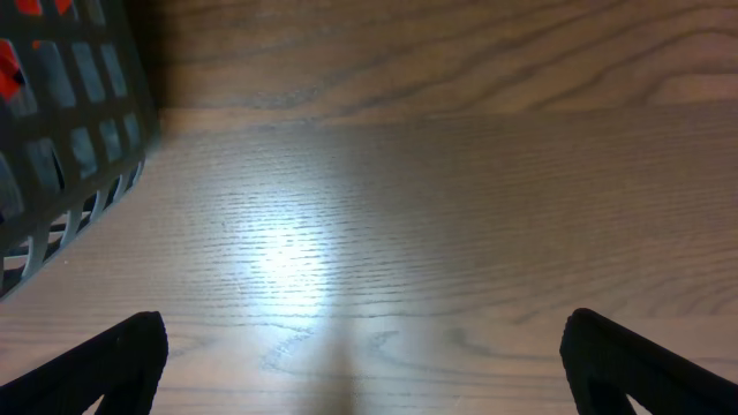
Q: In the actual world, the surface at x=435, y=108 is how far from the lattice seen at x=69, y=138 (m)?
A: approximately 0.200 m
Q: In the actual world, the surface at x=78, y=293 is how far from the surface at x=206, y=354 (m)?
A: approximately 0.119 m
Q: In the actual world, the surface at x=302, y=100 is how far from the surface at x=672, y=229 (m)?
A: approximately 0.293 m
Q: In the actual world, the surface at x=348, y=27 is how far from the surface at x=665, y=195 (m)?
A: approximately 0.257 m
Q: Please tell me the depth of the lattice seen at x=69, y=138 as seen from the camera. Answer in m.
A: approximately 0.157 m
